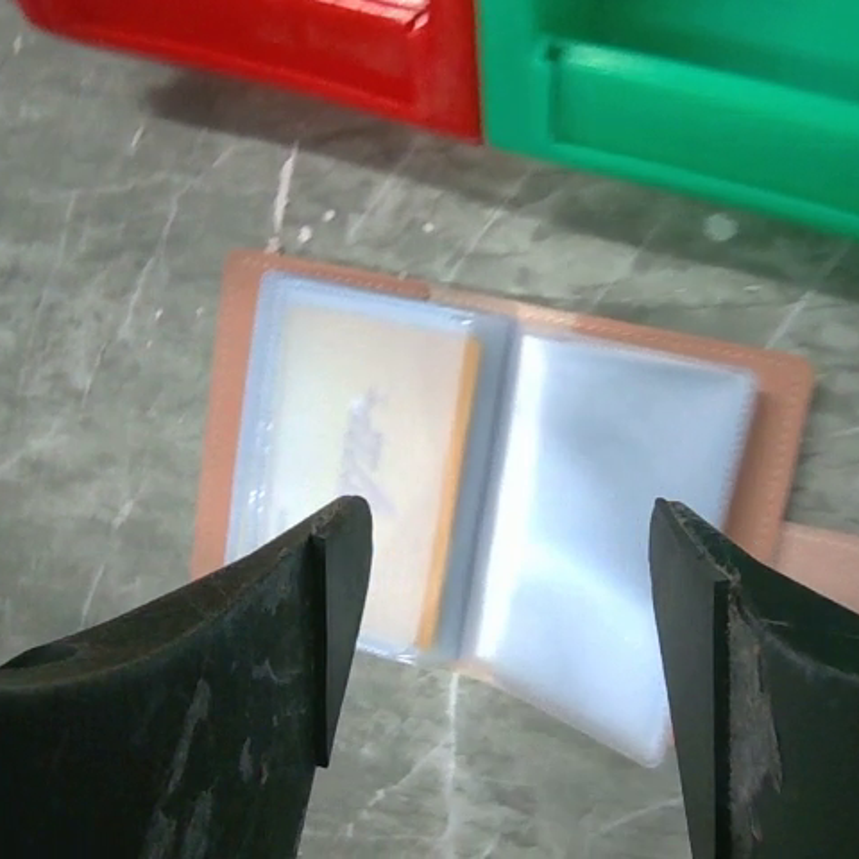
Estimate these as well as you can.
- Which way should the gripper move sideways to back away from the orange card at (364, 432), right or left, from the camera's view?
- Right
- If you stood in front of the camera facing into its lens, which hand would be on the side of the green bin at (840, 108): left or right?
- Left
